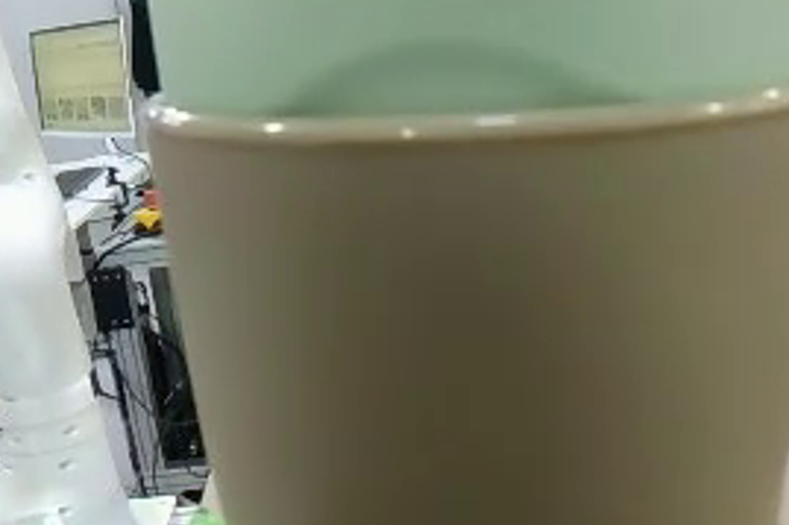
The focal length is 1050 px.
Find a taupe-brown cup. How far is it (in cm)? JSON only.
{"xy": [497, 350], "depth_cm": 9.5}
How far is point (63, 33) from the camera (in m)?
3.097
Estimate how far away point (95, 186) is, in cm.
275.8
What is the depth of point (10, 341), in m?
0.878
